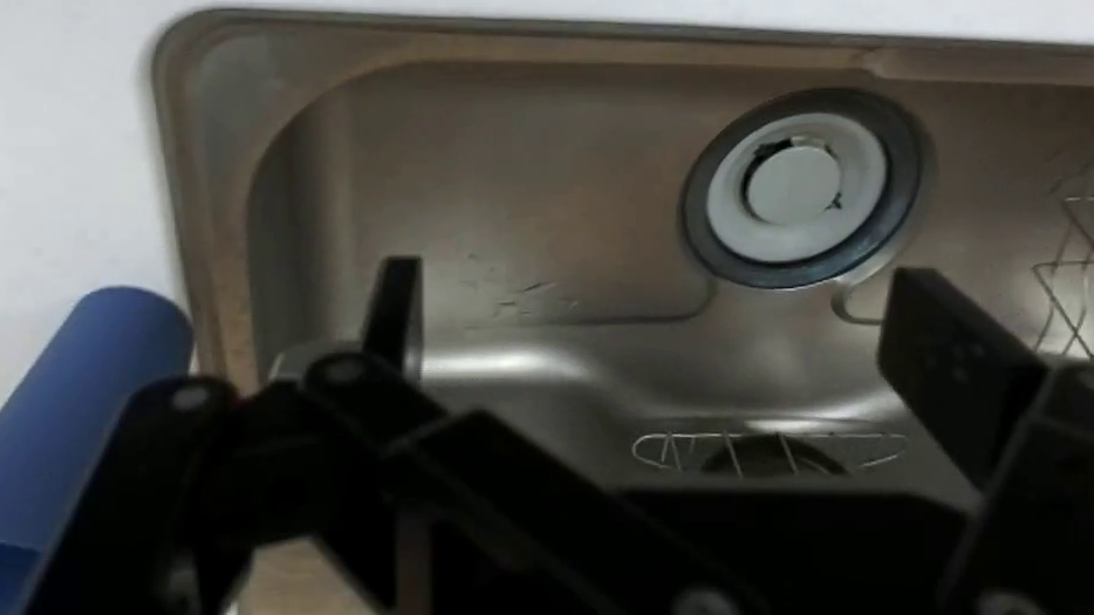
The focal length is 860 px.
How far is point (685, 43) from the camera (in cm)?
37.9
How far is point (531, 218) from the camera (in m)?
0.656
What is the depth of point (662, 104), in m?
0.613
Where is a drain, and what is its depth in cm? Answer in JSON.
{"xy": [802, 185], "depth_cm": 69.6}
